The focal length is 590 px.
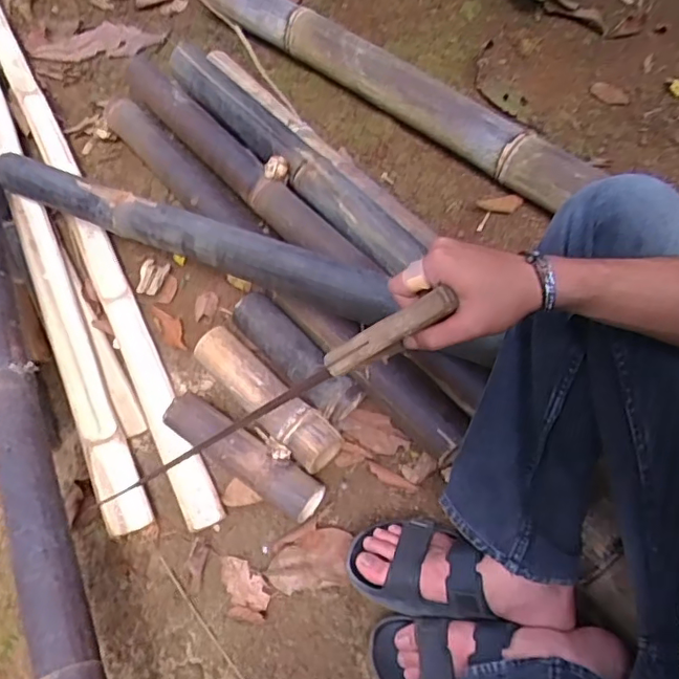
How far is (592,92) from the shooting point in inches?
42.33

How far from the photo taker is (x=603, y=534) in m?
0.670

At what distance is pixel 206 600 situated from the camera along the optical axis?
72.7 centimetres

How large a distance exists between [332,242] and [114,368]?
1.236ft

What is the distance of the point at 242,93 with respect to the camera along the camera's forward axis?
995 mm

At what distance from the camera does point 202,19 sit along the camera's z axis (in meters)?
1.267

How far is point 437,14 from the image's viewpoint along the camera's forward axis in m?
1.163

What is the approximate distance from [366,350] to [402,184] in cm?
63.1

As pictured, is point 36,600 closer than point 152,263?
Yes

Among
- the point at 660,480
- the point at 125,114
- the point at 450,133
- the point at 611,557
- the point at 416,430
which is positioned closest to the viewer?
the point at 660,480

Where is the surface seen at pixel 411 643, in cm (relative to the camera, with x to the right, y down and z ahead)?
(8.2, 34.7, 66.9)

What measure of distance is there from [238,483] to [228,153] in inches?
21.38

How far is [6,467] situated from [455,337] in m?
0.539

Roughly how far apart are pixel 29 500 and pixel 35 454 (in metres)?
0.061

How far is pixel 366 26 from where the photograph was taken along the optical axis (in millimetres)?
1214

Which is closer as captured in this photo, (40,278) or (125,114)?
(40,278)

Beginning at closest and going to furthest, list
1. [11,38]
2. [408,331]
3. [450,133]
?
[408,331]
[450,133]
[11,38]

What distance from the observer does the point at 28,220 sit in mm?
1000

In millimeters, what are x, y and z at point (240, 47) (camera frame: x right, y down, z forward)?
(-205, -604, 1213)

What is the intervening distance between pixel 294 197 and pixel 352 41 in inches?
14.21

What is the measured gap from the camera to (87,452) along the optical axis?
31.66 inches

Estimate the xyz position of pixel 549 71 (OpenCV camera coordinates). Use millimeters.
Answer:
(394, -503, 1101)

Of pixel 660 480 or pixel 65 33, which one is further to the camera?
pixel 65 33
